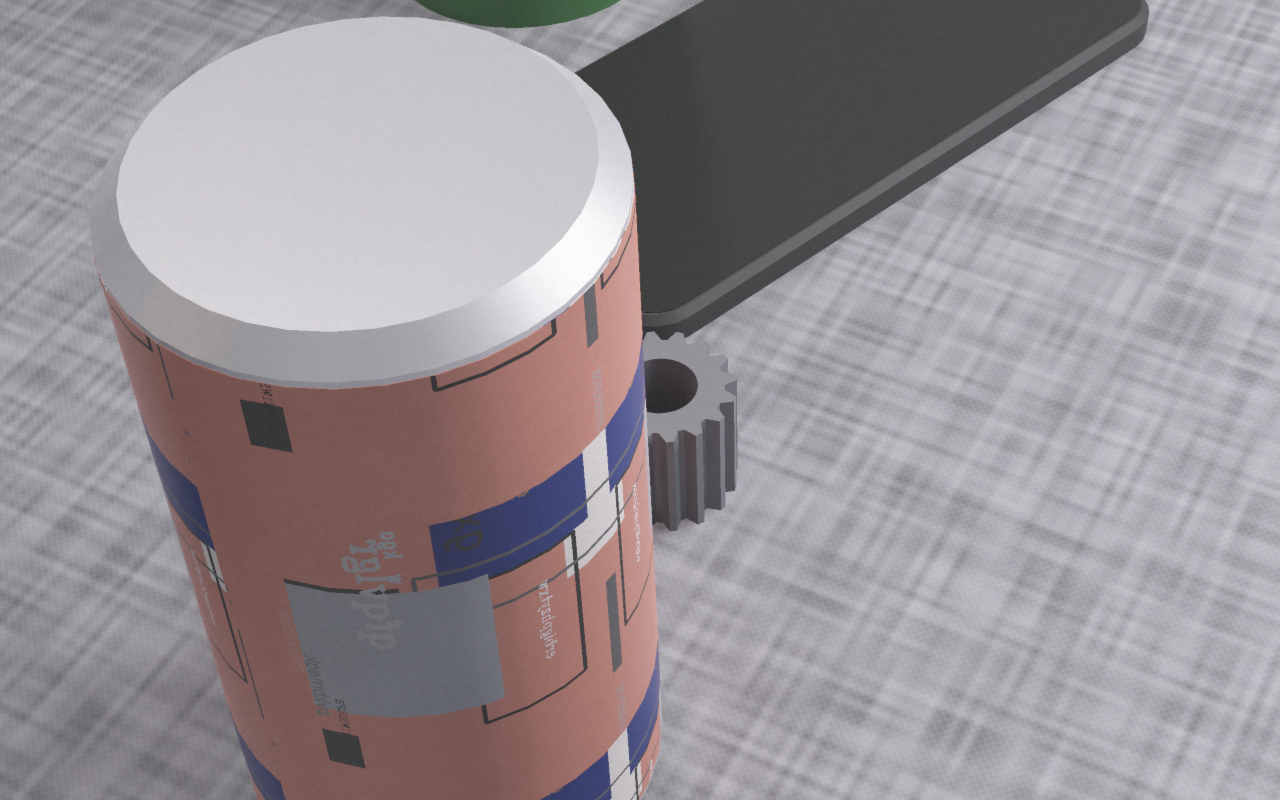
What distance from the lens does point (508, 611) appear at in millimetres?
276

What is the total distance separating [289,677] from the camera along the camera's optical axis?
286 millimetres

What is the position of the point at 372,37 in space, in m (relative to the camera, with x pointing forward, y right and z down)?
(0.277, -0.034, -0.046)

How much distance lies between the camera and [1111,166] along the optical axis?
0.44 m

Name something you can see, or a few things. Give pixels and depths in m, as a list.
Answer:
- can (399, 408): 0.244 m

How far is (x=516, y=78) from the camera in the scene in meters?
0.27

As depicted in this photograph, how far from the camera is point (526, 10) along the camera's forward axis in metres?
0.47

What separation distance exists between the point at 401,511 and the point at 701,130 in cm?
19.9

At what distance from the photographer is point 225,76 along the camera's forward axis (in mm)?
272

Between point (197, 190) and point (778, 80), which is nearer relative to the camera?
point (197, 190)

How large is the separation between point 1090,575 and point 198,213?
0.18 metres

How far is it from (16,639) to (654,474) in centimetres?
11.2

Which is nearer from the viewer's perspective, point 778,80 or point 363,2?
point 778,80

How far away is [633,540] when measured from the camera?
0.29 m

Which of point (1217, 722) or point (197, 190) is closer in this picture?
point (197, 190)

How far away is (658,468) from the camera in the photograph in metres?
0.37

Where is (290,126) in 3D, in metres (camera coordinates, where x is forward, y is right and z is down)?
(0.265, -0.043, -0.034)
